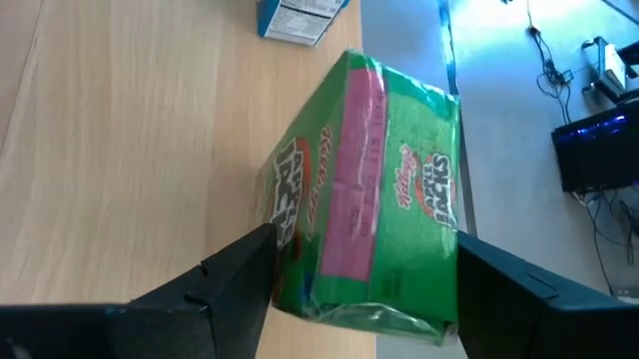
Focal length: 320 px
The green cereal box at pixel <368, 234> appears at a camera distance of 0.077 m.
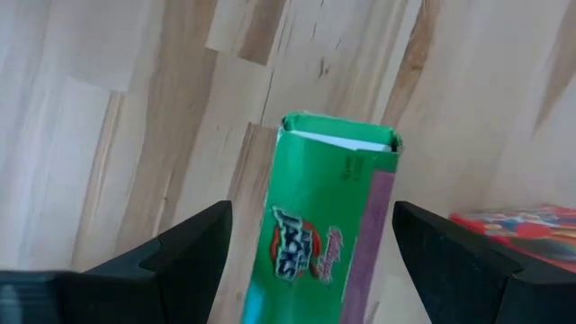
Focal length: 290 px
The green cereal box at pixel <324, 235> appears at a camera distance of 0.083 m.
